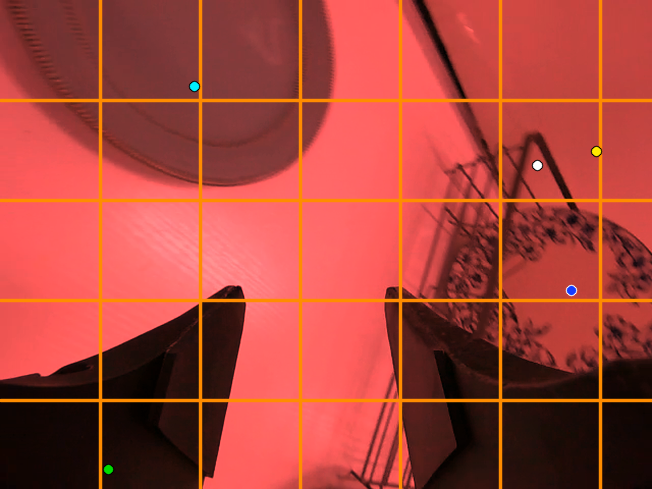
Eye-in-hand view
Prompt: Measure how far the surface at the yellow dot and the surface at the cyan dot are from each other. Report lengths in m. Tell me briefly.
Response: Around 0.513 m, point to point.

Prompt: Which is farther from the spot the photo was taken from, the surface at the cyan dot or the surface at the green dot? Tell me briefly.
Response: Probably the surface at the cyan dot.

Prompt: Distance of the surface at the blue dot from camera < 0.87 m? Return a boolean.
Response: true

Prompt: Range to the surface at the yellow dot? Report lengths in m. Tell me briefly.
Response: Its depth is about 0.521 m.

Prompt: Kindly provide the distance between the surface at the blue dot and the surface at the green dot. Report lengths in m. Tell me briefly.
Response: Best guess: 0.479 m.

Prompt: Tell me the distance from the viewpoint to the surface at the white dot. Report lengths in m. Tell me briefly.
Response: That's 0.583 m.

